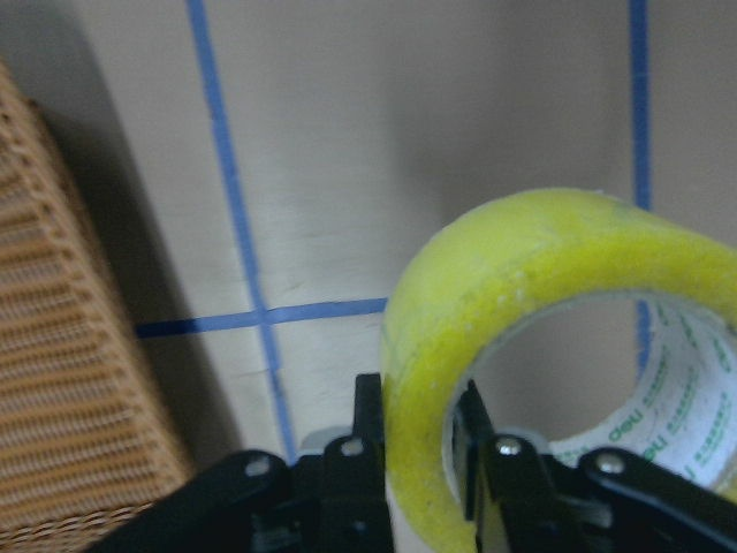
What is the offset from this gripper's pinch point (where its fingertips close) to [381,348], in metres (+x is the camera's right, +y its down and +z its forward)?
(-0.010, -0.016, 0.009)

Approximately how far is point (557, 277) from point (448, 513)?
0.07m

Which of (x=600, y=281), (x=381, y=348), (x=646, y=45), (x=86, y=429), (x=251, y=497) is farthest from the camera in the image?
(x=86, y=429)

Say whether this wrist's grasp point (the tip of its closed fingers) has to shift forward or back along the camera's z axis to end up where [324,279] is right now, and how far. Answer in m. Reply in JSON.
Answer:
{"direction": "forward", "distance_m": 0.177}

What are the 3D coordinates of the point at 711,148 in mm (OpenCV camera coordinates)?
(191, -73, 308)

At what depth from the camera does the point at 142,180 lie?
12.72 inches

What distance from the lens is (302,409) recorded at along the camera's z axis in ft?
1.19

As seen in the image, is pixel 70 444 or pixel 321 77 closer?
pixel 321 77

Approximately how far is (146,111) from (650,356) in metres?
0.29

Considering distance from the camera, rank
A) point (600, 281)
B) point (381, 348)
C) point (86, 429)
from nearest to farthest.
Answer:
point (600, 281) < point (381, 348) < point (86, 429)

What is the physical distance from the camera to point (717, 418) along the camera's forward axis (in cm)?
16.4

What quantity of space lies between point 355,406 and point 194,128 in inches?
9.39

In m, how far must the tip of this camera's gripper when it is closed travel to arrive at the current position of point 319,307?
0.19

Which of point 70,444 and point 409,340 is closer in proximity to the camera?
point 409,340

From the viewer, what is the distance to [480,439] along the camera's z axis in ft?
0.39

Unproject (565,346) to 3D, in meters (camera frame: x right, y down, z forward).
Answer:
(0.120, 0.046, 0.343)

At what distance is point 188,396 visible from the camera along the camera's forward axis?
36.2 centimetres

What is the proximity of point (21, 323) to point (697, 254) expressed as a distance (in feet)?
1.20

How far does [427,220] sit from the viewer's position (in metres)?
0.33

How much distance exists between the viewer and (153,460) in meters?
0.31

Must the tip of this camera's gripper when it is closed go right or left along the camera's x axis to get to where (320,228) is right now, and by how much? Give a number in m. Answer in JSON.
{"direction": "left", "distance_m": 0.046}

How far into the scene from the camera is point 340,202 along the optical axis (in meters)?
0.32

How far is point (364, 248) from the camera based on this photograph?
1.084ft

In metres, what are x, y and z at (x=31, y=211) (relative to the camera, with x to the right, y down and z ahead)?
(-0.207, -0.038, 0.320)

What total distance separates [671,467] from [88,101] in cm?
33.9

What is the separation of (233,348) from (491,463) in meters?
0.27
